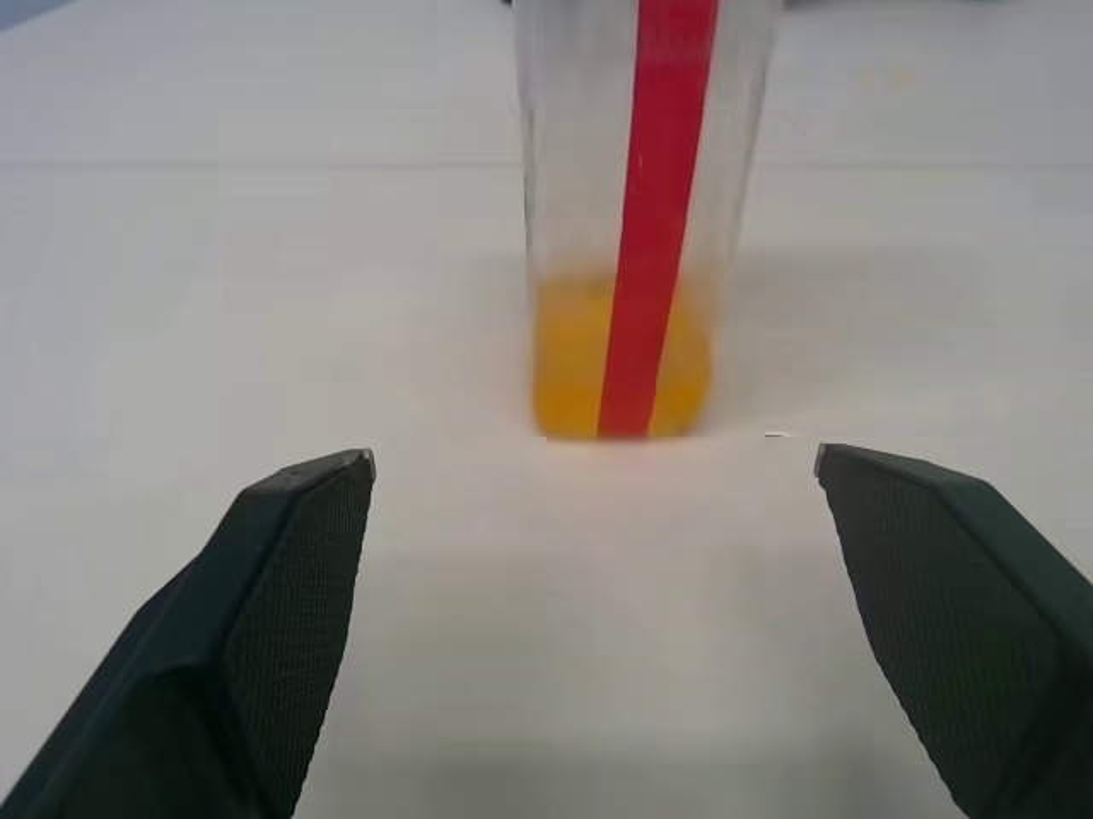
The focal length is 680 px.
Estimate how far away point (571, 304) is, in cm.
13.8
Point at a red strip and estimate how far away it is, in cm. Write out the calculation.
Pixel: (661, 212)
Endpoints: (624, 214), (685, 220)
Span in pixels = √((685 − 624)² + (220 − 214)²) = 61 px
Physical span ≈ 1.1 cm
Distance from the camera = focal length × physical span / span in pixels = 680 × 1.1 / 61 = 12.3 cm
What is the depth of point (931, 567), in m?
0.07
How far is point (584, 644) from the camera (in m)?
0.11
